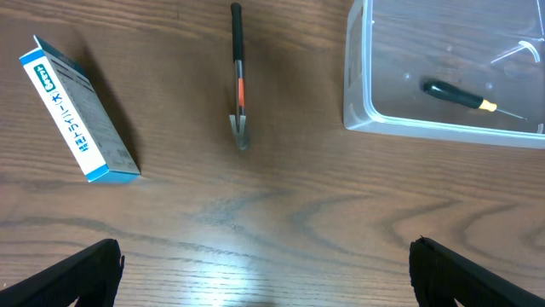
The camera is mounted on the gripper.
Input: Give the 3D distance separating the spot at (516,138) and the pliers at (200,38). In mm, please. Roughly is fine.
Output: I can't see the pliers here.
